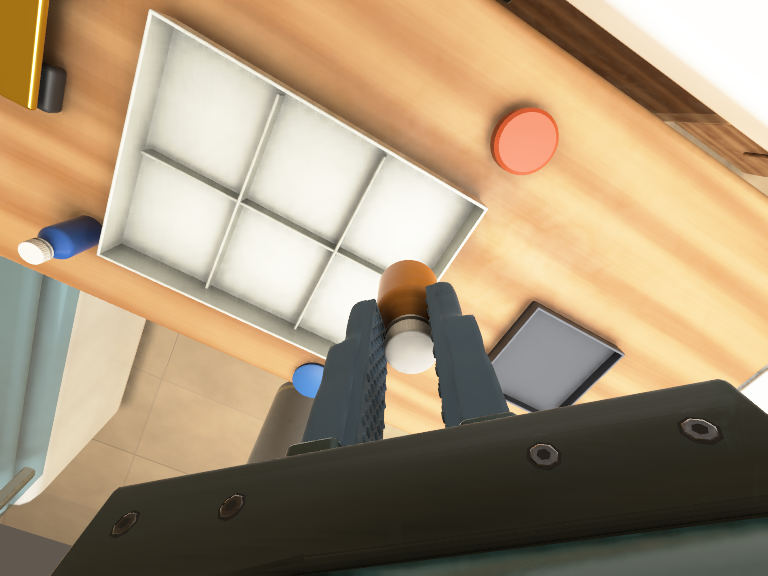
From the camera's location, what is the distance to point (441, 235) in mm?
368

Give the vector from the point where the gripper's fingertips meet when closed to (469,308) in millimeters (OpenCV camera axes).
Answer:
(85, 12, 254)

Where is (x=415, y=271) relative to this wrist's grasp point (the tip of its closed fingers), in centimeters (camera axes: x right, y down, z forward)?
(0.5, -1.8, 1.7)

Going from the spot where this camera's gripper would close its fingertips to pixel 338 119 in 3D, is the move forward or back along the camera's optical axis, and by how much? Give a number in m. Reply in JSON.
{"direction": "forward", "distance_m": 0.146}

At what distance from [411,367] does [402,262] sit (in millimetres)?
59

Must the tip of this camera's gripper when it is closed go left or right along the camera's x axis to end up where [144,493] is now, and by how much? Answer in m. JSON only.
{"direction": "left", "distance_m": 0.054}

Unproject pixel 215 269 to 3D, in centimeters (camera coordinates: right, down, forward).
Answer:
(-17.2, -1.9, 37.8)

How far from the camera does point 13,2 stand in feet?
0.89

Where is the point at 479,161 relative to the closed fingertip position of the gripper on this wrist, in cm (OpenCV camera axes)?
(7.9, -12.6, 18.8)

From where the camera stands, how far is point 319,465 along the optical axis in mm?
64

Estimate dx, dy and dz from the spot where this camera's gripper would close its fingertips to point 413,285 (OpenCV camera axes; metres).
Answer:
(0.003, -0.011, 0.003)

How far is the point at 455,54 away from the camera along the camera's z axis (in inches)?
11.98

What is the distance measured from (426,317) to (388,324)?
0.053ft

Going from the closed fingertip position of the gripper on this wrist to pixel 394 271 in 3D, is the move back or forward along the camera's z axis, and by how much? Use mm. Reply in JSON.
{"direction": "forward", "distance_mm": 21}

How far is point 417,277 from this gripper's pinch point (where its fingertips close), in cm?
1.9

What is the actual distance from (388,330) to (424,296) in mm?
23

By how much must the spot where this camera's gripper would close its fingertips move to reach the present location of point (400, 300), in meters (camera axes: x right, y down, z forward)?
(-0.002, -0.005, 0.000)

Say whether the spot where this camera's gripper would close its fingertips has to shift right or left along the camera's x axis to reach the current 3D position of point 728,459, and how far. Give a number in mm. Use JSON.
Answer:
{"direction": "right", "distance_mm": 34}

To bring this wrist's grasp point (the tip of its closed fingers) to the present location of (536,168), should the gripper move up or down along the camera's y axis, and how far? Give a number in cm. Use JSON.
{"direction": "up", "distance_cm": 11.4}

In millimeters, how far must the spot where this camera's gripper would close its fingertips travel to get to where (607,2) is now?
232
